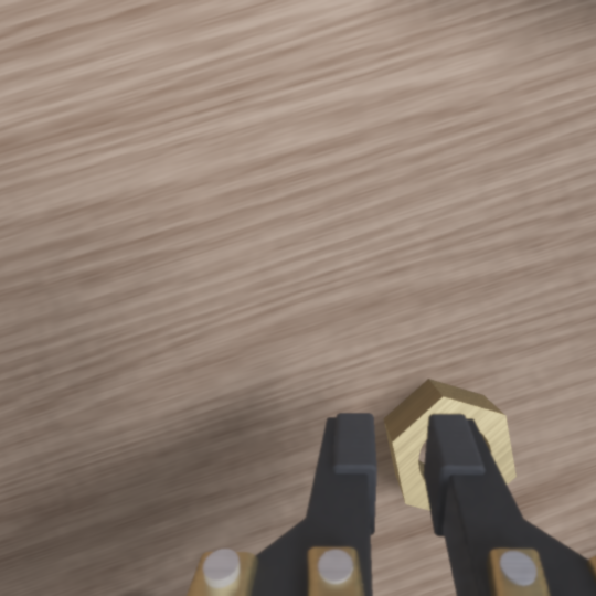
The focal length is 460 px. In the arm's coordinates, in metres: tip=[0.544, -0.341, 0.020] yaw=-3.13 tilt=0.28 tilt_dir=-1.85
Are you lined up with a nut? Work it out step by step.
Nut: at (414, 432)
Where the gripper would land: (364, 359)
Error right in the image ≈ 0.015 m
Error up in the image ≈ -0.019 m
Image right, in the arm's axes = (cos(yaw), sin(yaw)) = (cos(-3.13), sin(-3.13)) = (-1.000, -0.012)
Image up, in the arm's axes = (-sin(yaw), cos(yaw)) = (0.012, -1.000)
Move = error right × image right + error up × image up = 0.015 × (-1.000, -0.012) + (-0.019) × (0.012, -1.000) = (-0.015, 0.019) m
Goal = tip + move = (0.544, -0.341) + (-0.015, 0.019) = (0.529, -0.322) m
Distance to move = √((-0.015)² + 0.019²) = 0.024 m
Lined up (within 0.02 m)? 0.024 ≥ 0.02, so no
